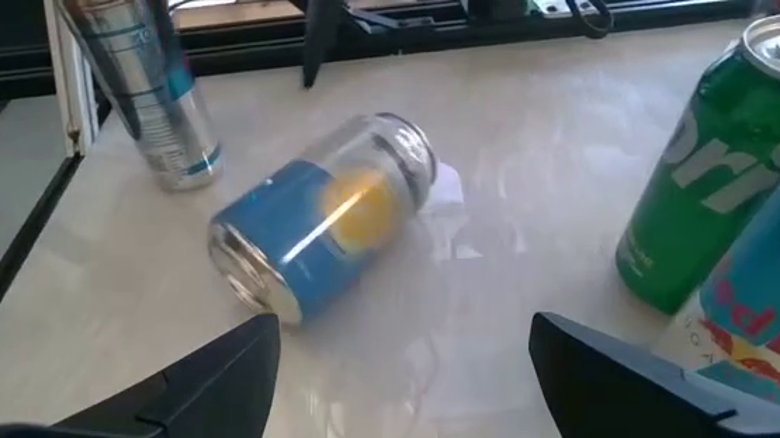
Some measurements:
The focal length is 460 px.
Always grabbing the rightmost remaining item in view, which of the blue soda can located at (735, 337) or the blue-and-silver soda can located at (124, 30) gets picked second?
The blue-and-silver soda can
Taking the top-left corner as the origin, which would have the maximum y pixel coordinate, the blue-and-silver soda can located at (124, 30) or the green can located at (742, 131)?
The green can
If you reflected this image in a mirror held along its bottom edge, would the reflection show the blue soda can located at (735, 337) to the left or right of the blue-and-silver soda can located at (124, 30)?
Right
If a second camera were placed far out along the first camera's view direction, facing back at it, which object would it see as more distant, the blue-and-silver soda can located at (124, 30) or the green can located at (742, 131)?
The green can
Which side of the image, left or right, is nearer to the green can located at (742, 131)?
Right
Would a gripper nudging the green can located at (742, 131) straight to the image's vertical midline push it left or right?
Left
